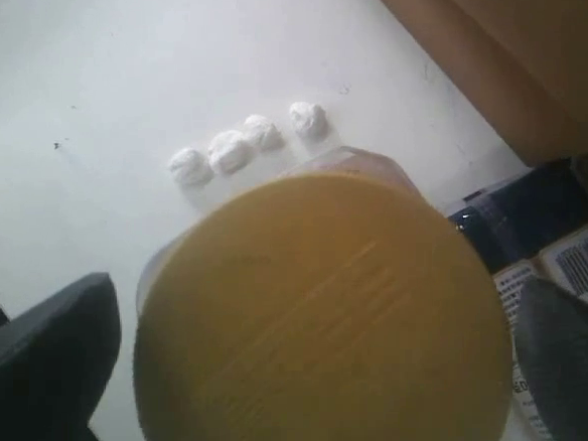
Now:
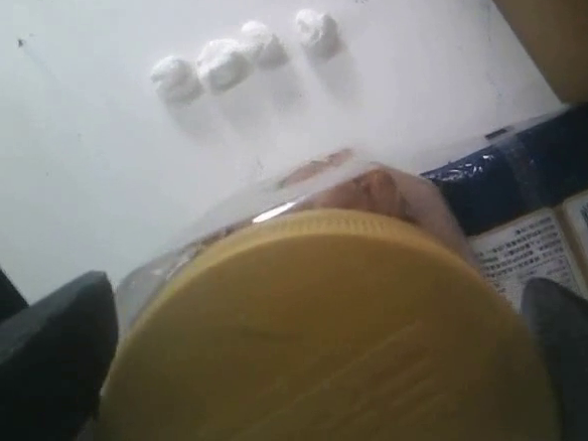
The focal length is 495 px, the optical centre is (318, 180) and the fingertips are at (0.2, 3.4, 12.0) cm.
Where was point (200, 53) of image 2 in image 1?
[211, 144]
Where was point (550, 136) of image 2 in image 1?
[518, 194]
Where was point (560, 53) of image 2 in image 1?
[514, 122]
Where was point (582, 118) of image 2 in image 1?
[544, 175]
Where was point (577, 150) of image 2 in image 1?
[544, 205]
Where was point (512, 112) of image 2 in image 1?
[484, 176]
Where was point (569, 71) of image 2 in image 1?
[524, 135]
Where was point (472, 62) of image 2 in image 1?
[443, 136]
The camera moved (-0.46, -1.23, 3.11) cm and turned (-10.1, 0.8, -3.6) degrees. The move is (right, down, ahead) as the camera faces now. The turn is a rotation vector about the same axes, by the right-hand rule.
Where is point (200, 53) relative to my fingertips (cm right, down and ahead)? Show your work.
In image 1: (211, 144)
Lens distortion: small
Without the rotation = (211, 144) rotated by (10.1, -0.8, 3.6) degrees = (206, 47)
Parallax in x = 206 - 200 = 6 px, too small to triangulate
Depth by eye ≈ 24.1 cm
Right of the camera = (x - centre x) * depth / focal length = (200 - 318) * 24.1 / 495 = -5.7 cm
Down from the camera = (y - centre y) * depth / focal length = (53 - 180) * 24.1 / 495 = -6.2 cm
From the fingertips = (right, down, depth) - fingertips = (-5.7, -6.2, 24.1) - (0.2, 3.4, 12.0) = (-5.9, -9.6, 12.1) cm
Is that point where the fingertips would close? no
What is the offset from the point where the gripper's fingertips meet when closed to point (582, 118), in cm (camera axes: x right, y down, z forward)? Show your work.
In image 1: (544, 175)
Lens distortion: small
Without the rotation = (544, 175) rotated by (10.1, -0.8, 3.6) degrees = (542, 101)
Parallax in x = 542 - 582 = -40 px
Pixels from centre = 542 - 318 = 224 px
Depth = (focal length * move right - pixels from centre * move ahead) / parallax = (495 * (-0.46) - 224 * 3.11) / (-40) = (-227.7 - 696.64) / (-40) = -924.34 / (-40) = 23.1 cm
Right of the camera = (x - centre x) * depth / focal length = (582 - 318) * 23.1 / 495 = 12.3 cm
Down from the camera = (y - centre y) * depth / focal length = (118 - 180) * 23.1 / 495 = -2.9 cm
From the fingertips = (right, down, depth) - fingertips = (12.3, -2.9, 23.1) - (0.2, 3.4, 12.0) = (12.1, -6.3, 11.1) cm
Is that point where the fingertips would close? no
